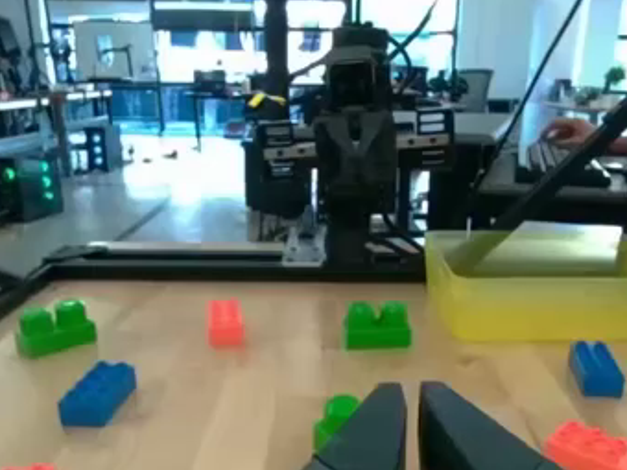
To pass between the blue block located at (87, 408) and the orange block located at (616, 465) without going around either, which side of the orange block located at (616, 465) should the fingers skim past, left or right?
left

To touch the blue block located at (87, 408) and then the orange block located at (616, 465), should the gripper travel to the left or right?
right

